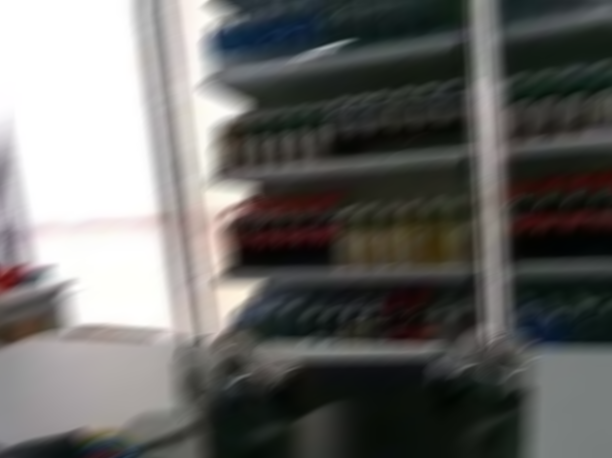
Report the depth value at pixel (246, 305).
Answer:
1.60 metres
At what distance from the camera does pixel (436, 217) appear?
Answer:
1.26 metres
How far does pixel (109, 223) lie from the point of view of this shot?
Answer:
2.55 metres
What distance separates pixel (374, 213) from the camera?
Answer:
1.36 metres
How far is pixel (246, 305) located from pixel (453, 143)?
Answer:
0.95 metres
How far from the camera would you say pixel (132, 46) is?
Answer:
2.32 metres
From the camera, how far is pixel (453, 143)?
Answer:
1.26 metres
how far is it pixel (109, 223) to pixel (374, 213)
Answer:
1.83 metres
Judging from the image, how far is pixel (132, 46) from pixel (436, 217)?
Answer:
1.95 metres
